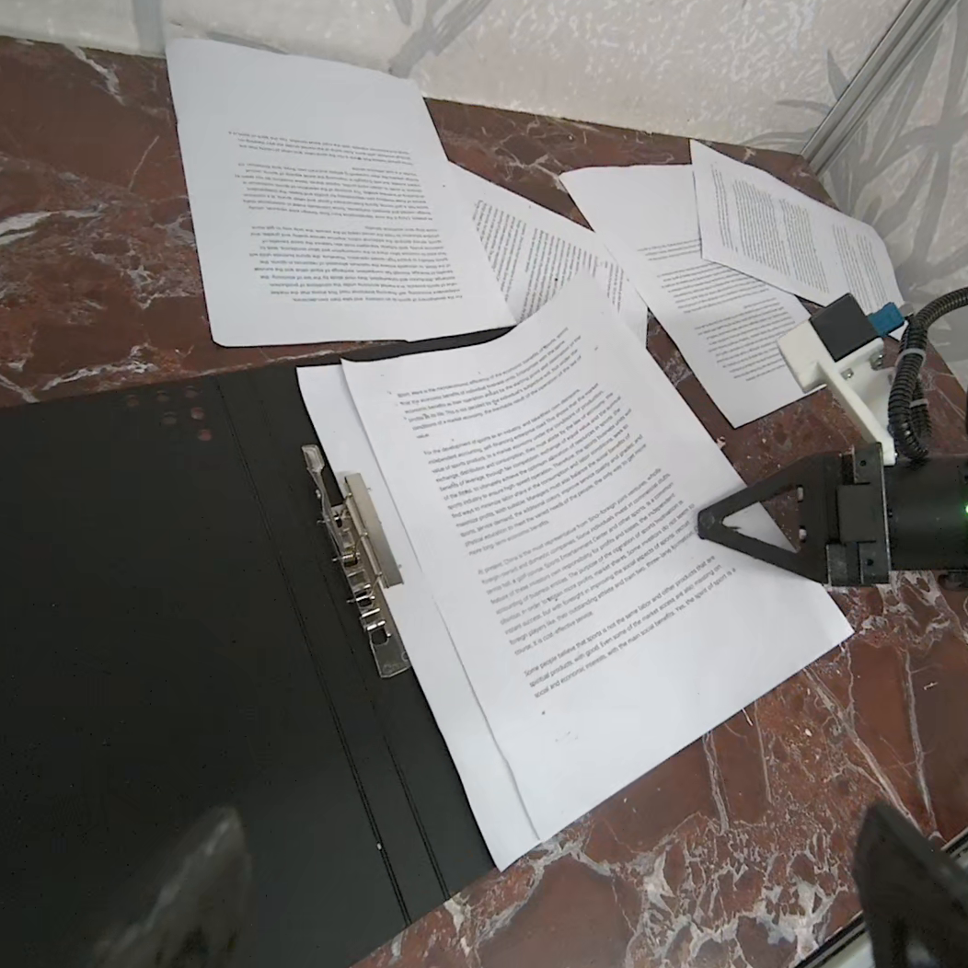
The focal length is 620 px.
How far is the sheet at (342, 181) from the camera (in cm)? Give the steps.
Real span ≈ 21.6 cm
Opposite edges: (191, 206), (448, 165)
Span in pixels = √((448 − 191)² + (206 − 165)²) = 260 px
Depth = focal length × real span ÷ span in pixels = 620 × 21.6 ÷ 260 = 51.5 cm
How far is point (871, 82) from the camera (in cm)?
80.4
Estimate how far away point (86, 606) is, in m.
0.301
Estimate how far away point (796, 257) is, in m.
0.723
